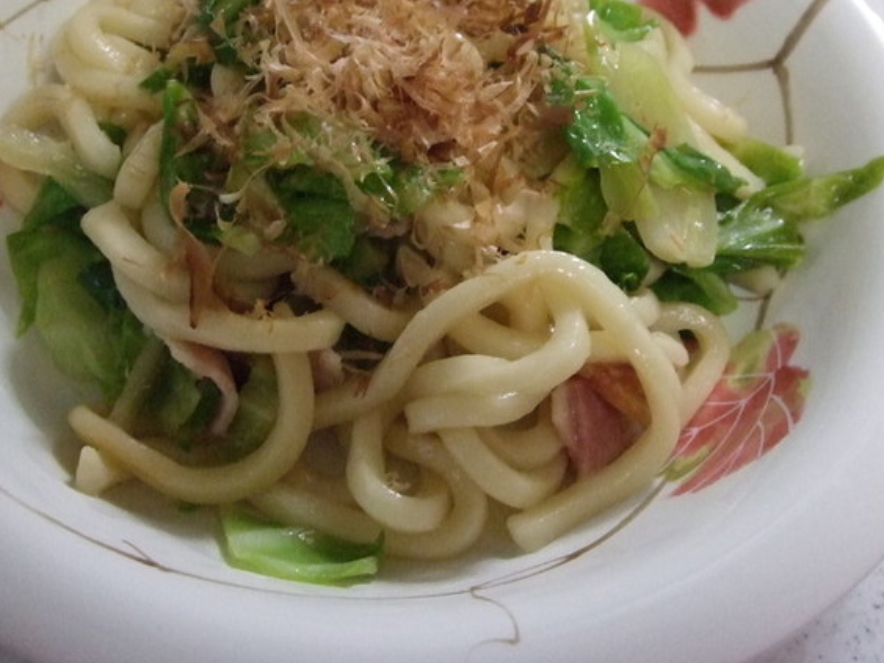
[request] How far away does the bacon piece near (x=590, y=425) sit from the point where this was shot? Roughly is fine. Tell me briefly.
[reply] Somewhere near 294 millimeters.
